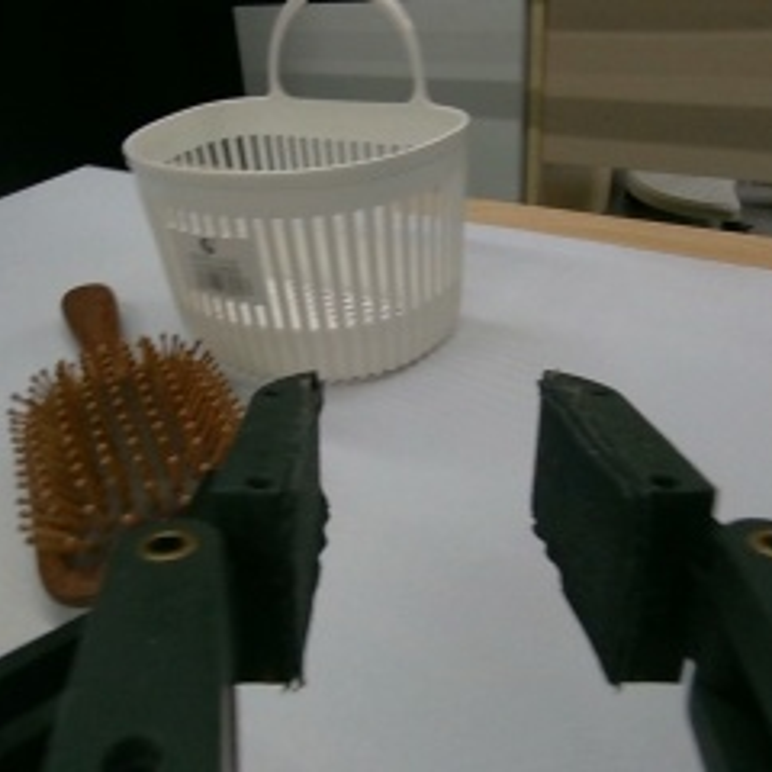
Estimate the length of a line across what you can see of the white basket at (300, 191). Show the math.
Physical size ≈ 13.8 cm
Opposite edges: (160, 248), (461, 143)
Size in pixels = √((461 - 160)² + (248 - 143)²) = 319 px
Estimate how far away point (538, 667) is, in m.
0.194
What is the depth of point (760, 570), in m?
0.063
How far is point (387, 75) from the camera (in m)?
1.520
